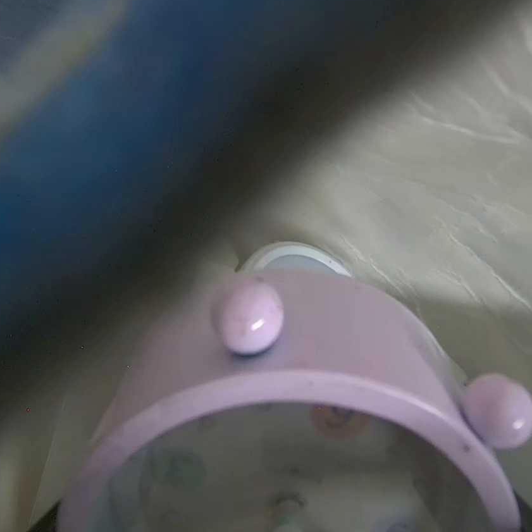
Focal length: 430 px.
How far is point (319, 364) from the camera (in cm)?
6.4
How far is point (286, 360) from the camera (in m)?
0.065
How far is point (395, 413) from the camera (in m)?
0.064
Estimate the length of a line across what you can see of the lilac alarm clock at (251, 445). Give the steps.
True span ≈ 6.9 cm
Opposite edges: (90, 445), (522, 445)
Apparent span = 522 - 90 = 432 px
